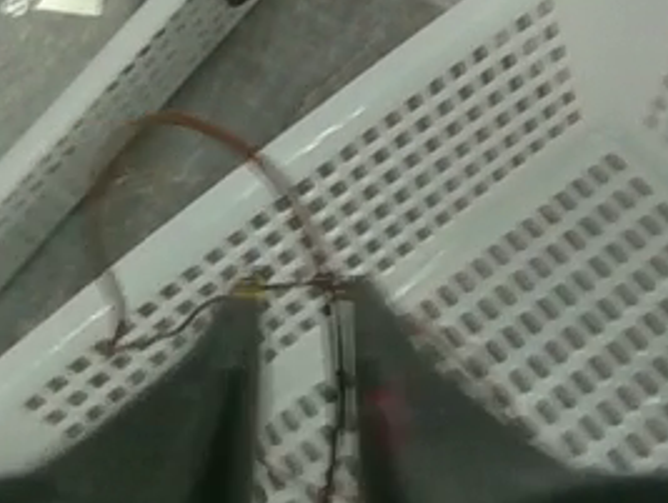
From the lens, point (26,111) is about 40.8 centimetres away.
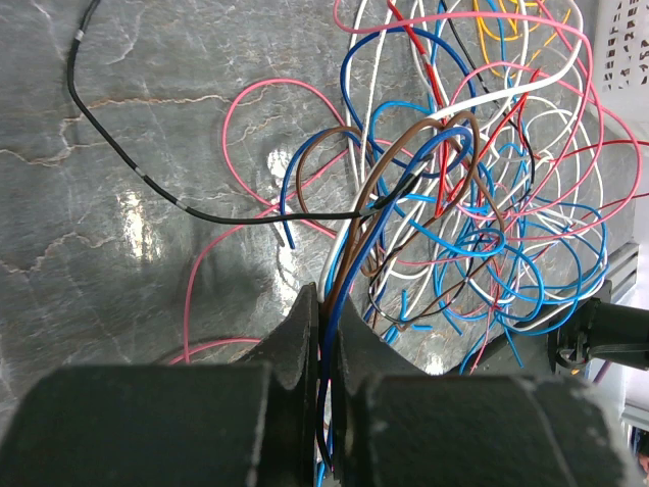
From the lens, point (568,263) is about 41.0 centimetres away.
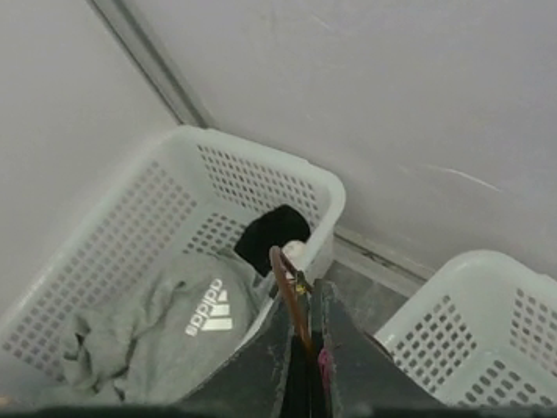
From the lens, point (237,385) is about 8.6 centimetres away.
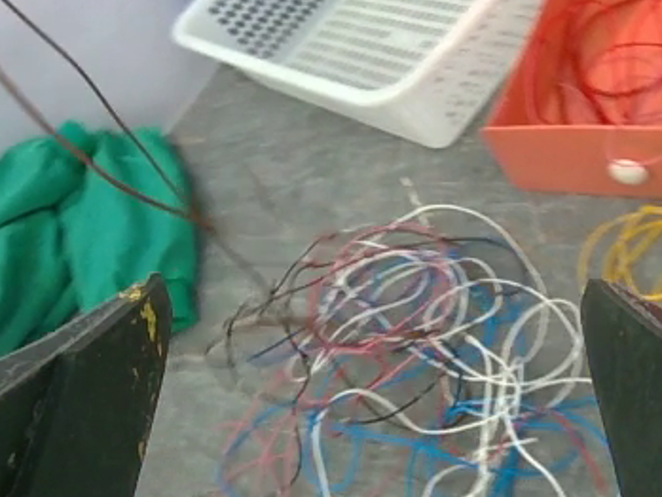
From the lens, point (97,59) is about 83.8 centimetres away.
